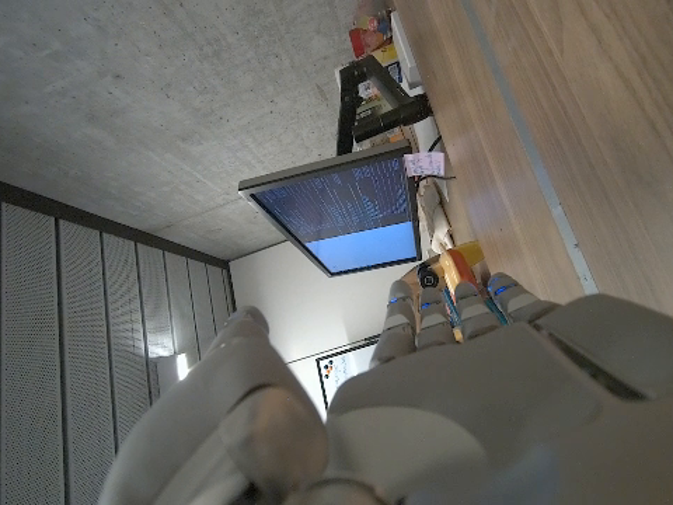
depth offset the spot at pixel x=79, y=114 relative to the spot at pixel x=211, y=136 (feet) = -0.7
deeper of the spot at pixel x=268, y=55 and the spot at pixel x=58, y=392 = spot at pixel x=58, y=392
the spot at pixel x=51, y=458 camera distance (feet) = 4.0
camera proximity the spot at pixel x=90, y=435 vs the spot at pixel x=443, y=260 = spot at pixel x=443, y=260
